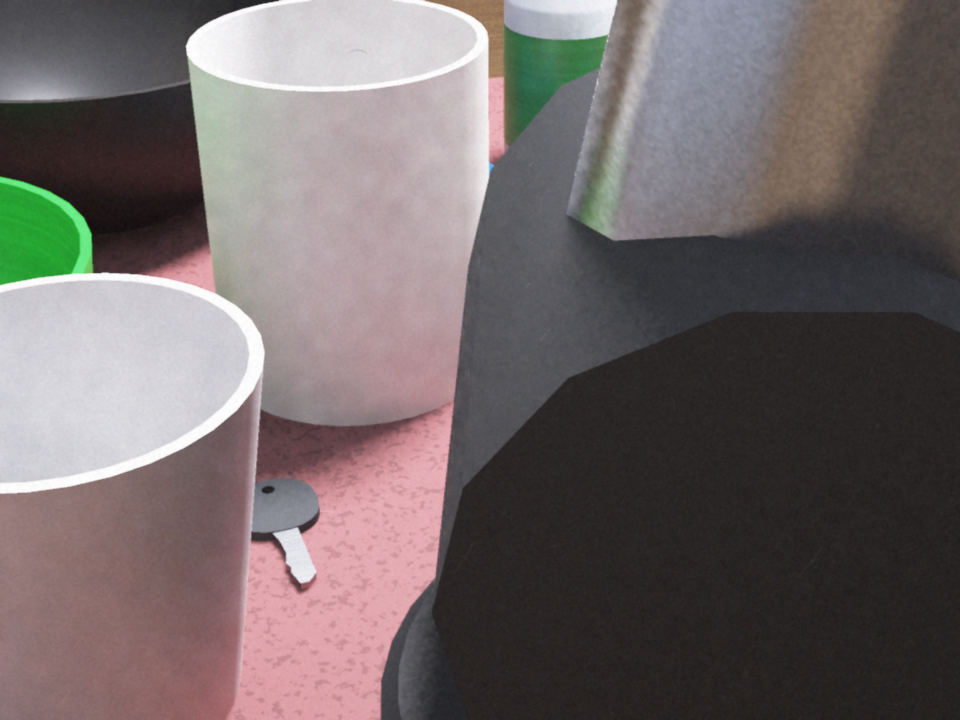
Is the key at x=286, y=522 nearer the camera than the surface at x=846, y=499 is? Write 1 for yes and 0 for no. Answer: 0
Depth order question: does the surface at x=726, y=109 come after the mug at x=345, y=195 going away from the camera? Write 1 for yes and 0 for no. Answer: 0
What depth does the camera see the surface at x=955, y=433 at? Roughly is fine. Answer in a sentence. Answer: It's about 8 in away.
